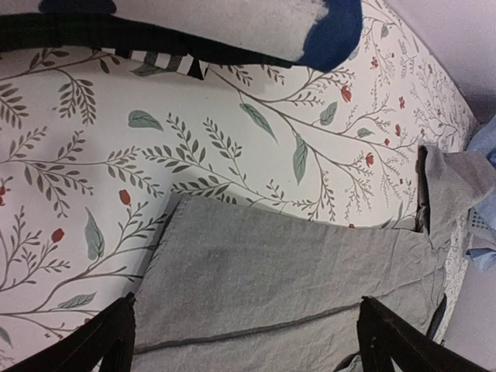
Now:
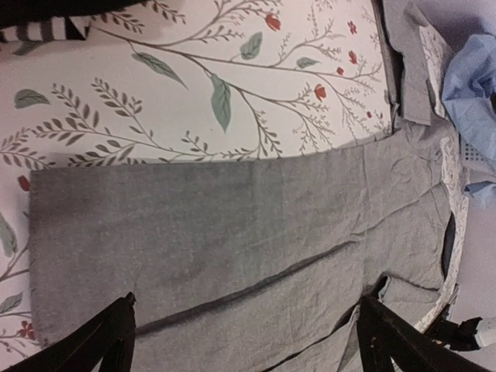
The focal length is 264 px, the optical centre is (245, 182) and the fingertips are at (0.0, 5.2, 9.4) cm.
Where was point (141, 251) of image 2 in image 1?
[235, 275]
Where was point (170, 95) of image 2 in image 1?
[263, 147]
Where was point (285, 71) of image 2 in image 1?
[348, 139]
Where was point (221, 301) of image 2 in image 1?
[273, 327]
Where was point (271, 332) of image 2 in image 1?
[294, 360]
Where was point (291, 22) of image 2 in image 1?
[358, 94]
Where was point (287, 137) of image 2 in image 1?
[339, 195]
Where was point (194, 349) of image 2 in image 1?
[239, 363]
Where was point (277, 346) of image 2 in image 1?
out of view
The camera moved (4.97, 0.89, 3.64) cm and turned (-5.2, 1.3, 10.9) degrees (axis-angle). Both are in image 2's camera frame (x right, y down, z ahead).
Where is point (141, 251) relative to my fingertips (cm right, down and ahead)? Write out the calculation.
In image 1: (235, 275)
Lens distortion: too large to triangulate
Depth: about 15.2 cm
Right of the camera: about -6.5 cm
Down from the camera: about 4.3 cm
From the fingertips = (right, down, depth) - fingertips = (-6.5, 4.3, 15.2) - (0.0, 5.2, 9.4) = (-6.5, -0.9, 5.8) cm
If I closed now, would that point be between the fingertips? no
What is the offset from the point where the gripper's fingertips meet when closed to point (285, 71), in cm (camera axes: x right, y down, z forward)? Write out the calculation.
In image 1: (348, 139)
Lens distortion: too large to triangulate
Depth: about 19.9 cm
Right of the camera: about 3.2 cm
Down from the camera: about -8.9 cm
From the fingertips = (right, down, depth) - fingertips = (3.2, -8.9, 19.9) - (0.0, 5.2, 9.4) = (3.2, -14.1, 10.5) cm
If I closed now, would that point be between the fingertips? no
